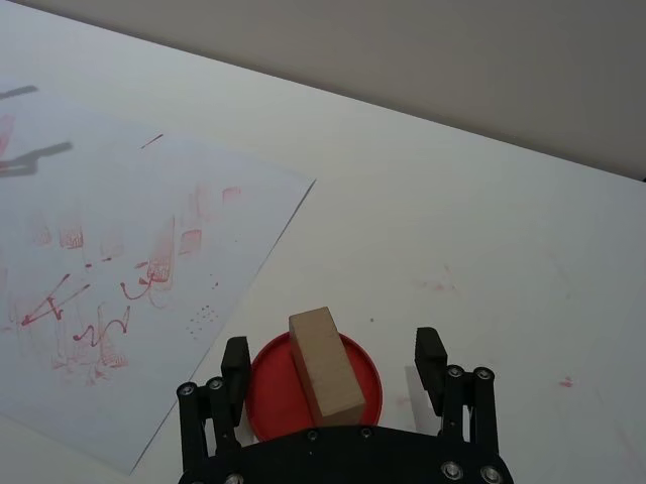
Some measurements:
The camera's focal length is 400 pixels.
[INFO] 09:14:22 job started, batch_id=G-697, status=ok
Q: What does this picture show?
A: A black robot gripper is open around a wooden block resting on a round red dish, on a white table beside a sheet of paper with red marks.
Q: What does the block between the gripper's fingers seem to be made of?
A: It seems to be made of wood.
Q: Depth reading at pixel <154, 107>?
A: ~0.313 meters
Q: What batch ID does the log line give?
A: The batch ID is G-697.
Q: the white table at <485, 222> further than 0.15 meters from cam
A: Yes
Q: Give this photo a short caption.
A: Gripper over a block on a red dish
